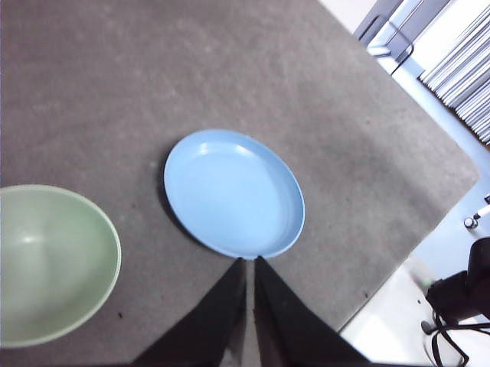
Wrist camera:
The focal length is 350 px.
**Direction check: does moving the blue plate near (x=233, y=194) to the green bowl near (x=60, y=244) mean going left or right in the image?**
Left

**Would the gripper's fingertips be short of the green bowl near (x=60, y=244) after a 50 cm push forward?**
No

